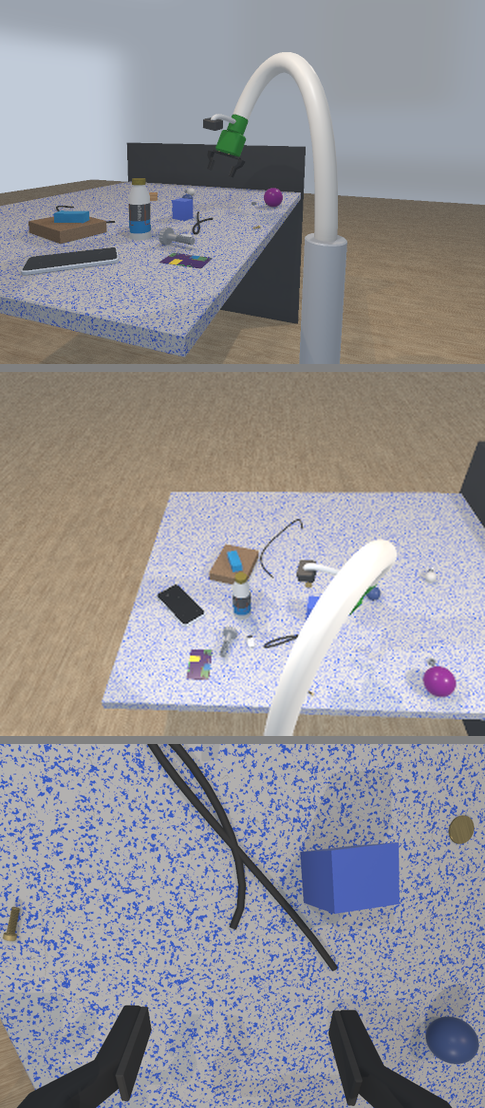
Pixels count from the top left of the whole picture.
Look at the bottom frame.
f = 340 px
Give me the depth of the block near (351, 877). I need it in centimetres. around 21.4 cm
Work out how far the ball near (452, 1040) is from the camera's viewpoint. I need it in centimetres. around 28.2 cm
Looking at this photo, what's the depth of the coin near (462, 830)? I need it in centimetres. around 28.1 cm
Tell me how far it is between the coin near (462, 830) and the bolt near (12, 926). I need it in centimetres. around 35.0 cm
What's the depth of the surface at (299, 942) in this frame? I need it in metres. around 0.276 m
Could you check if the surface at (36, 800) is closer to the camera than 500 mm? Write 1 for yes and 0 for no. 1
